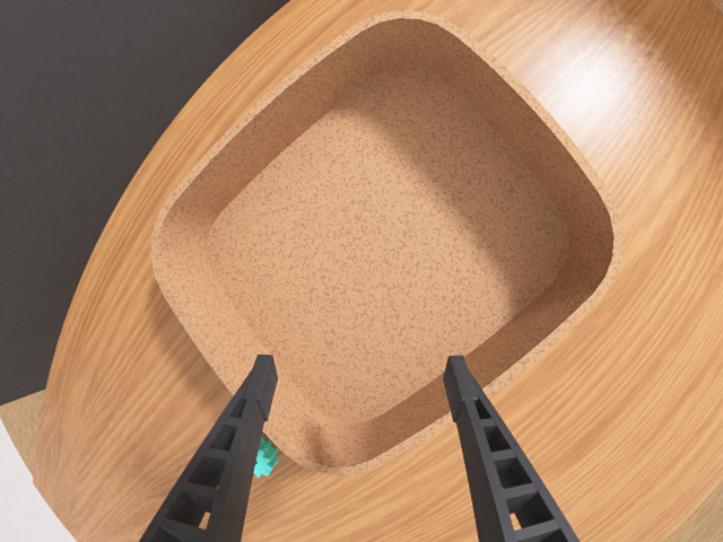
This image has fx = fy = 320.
In camera coordinates, the gear at (266,459) has a depth of 9.6 inches.
Point (106,157) and point (465,258) differ in depth, and the closer of them is point (465,258).
The actual distance between point (465,258) and the bin at (385,238) is close to 2.4 inches.
The bin at (385,238) appears at a camera distance of 9.1 inches.
Measured from the camera, point (672,115) is 7.2 inches away.
